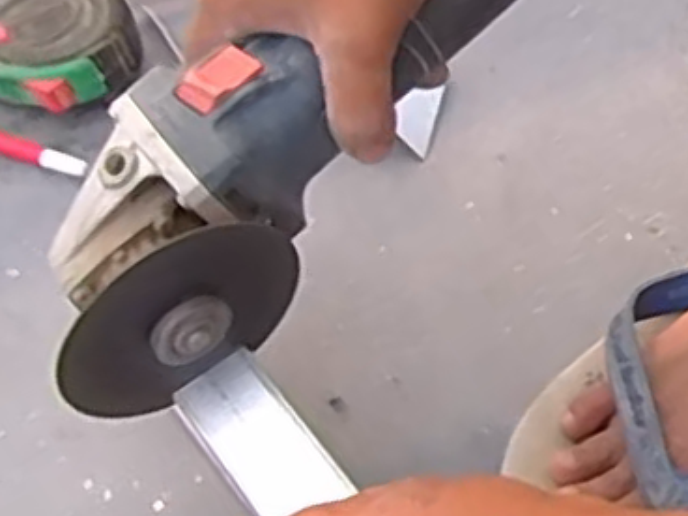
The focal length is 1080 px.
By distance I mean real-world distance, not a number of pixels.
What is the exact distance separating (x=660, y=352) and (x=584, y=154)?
0.139 metres

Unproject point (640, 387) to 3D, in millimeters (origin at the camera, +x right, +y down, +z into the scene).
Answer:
(126, 56, 452)

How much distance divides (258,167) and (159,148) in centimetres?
3.5

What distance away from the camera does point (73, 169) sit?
0.588 meters

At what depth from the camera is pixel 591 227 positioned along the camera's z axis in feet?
1.803

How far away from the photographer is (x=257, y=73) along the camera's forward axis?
1.326ft

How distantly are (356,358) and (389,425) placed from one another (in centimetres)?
3.8

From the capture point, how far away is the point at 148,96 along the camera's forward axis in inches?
16.57

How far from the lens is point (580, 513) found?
331 mm

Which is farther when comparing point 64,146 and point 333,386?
point 64,146

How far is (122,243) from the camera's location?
16.13 inches

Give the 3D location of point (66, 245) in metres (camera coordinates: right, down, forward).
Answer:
(-0.098, -0.005, 0.417)

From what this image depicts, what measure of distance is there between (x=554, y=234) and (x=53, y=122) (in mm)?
271

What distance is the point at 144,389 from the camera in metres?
0.430

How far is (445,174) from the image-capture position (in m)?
0.581

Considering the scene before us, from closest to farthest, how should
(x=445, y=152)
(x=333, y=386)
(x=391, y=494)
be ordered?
1. (x=391, y=494)
2. (x=333, y=386)
3. (x=445, y=152)

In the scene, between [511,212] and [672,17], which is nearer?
[511,212]

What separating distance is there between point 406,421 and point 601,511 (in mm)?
185

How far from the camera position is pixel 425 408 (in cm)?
50.6

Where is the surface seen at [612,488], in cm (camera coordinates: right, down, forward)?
(11.3, 9.8, 45.4)

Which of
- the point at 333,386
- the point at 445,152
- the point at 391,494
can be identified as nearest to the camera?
the point at 391,494

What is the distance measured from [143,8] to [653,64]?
0.299 metres
